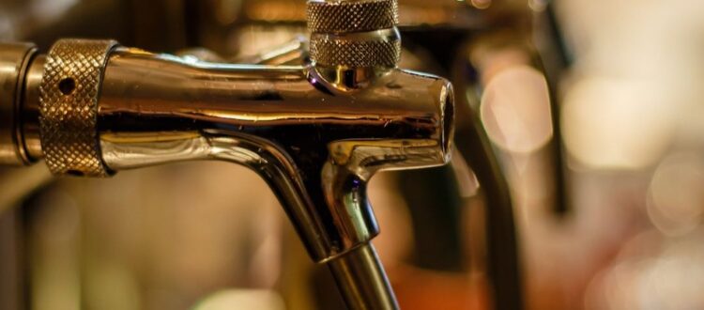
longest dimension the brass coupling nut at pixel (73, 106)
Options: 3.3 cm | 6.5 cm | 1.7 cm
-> 3.3 cm
